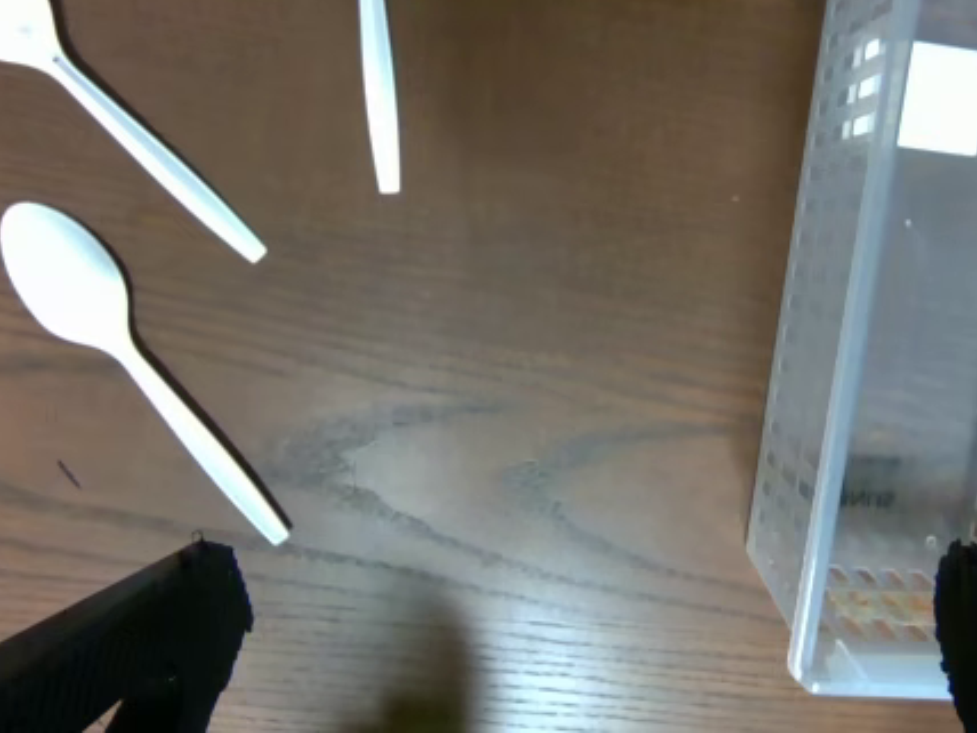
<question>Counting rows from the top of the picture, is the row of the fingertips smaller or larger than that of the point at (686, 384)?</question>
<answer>Larger.</answer>
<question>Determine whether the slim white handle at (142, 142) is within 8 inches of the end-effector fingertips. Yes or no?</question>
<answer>No.</answer>
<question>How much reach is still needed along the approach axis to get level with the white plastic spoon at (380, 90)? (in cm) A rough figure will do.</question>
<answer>24 centimeters.</answer>
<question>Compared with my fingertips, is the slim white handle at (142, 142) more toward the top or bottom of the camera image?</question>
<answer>Top.</answer>
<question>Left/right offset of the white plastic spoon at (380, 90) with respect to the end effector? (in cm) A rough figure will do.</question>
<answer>Left 8 centimeters.</answer>
